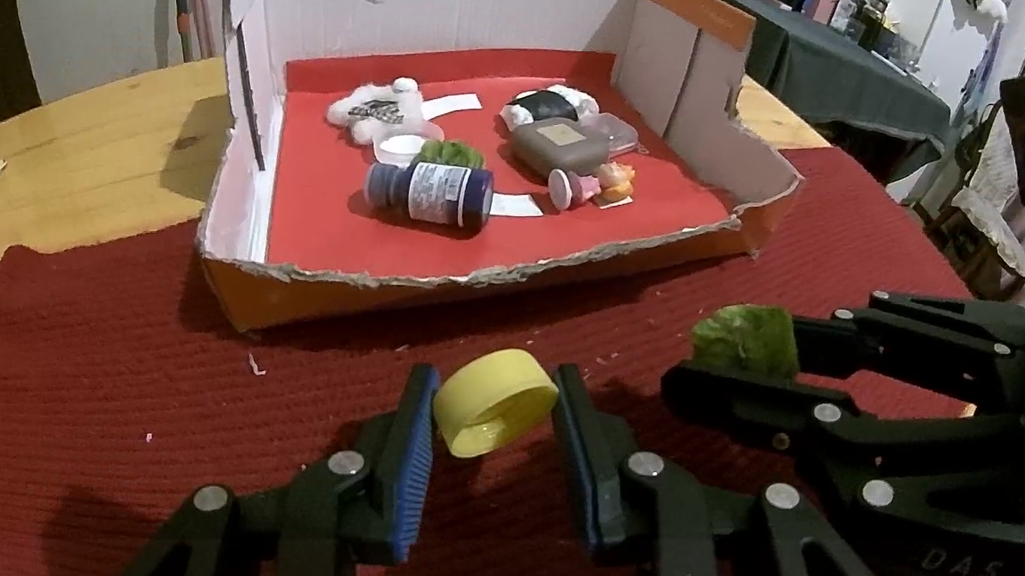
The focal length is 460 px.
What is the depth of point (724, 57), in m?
0.241
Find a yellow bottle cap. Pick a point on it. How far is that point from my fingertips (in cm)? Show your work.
Where the fingertips would meet: at (494, 381), depth ~ 13.1 cm
Yellow bottle cap: at (500, 395), depth ~ 9.5 cm
Ahead = object depth - fingertip depth = 9.5 - 13.1 = -3.6 cm
Right of the fingertips ~ 0.1 cm
Down from the fingertips ~ -0.6 cm
Distance = sqrt(ahead**2 + right**2 + down**2) = sqrt((-3.6)**2 + 0.1**2 + (-0.6)**2) = 3.7 cm
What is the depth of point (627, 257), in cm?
18.5
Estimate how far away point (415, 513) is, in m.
0.078
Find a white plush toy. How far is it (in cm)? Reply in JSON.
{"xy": [374, 106], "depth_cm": 26.7}
